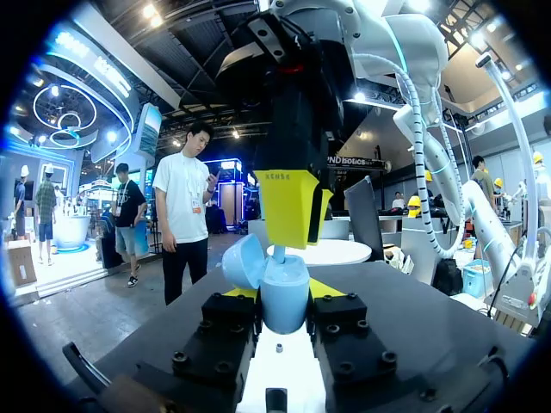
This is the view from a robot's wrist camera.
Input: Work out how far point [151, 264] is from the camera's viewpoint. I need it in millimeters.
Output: 2362mm
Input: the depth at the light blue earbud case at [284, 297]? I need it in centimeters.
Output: 9.2cm
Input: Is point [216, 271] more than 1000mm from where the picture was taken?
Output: No
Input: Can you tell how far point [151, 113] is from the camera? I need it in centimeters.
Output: 225.6cm
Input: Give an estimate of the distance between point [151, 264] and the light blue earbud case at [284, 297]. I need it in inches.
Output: 129.4in
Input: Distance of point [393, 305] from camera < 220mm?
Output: No
